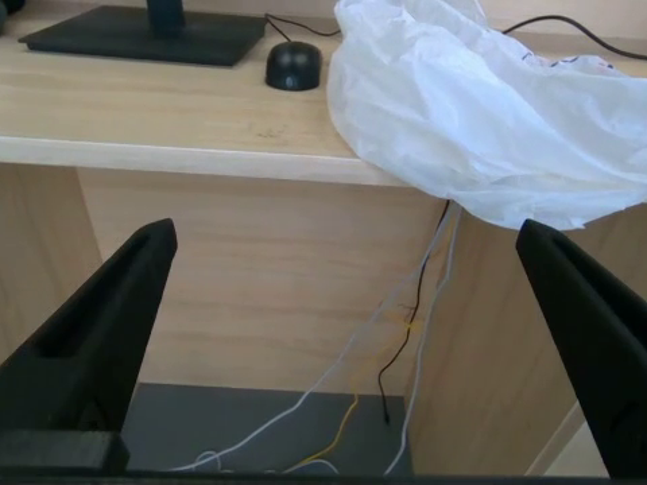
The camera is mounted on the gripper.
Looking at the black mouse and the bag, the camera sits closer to the bag.
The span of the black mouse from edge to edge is 49 mm.
